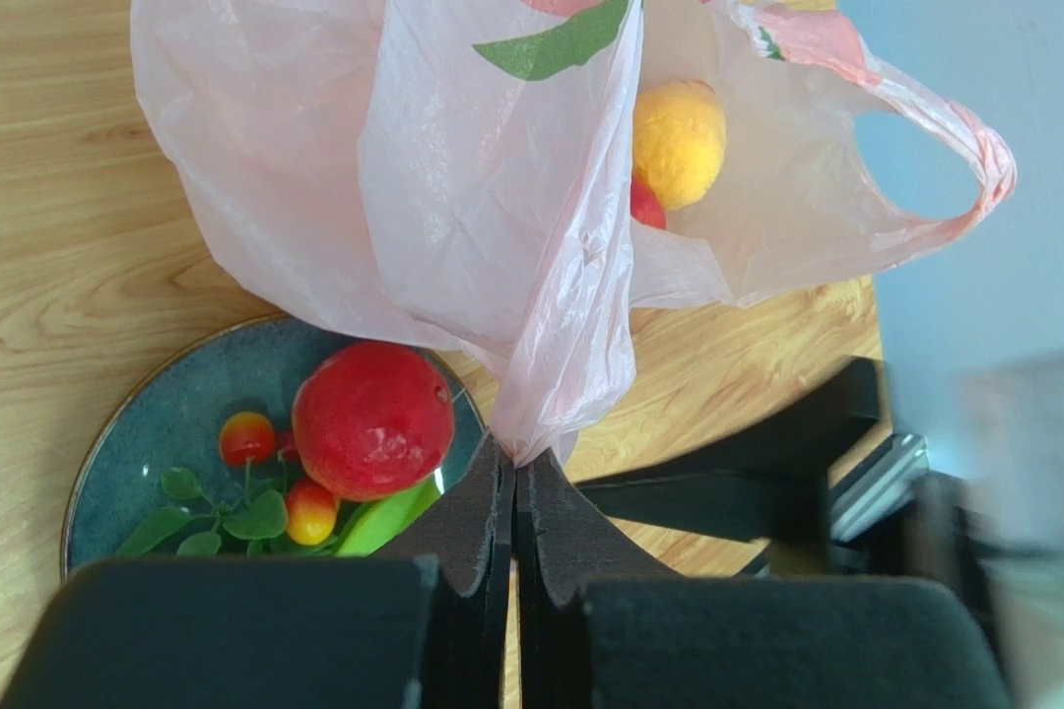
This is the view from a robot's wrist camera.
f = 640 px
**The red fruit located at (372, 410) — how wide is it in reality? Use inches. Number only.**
2.9

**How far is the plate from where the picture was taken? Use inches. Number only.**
11.9

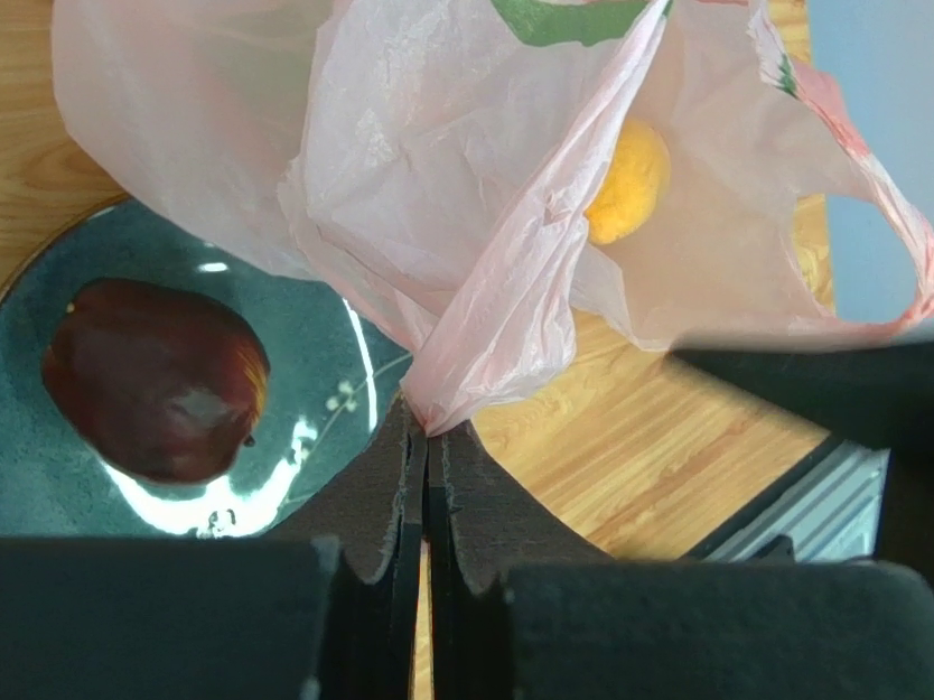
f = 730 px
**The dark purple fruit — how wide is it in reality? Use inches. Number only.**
3.1

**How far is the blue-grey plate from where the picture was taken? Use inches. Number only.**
11.4

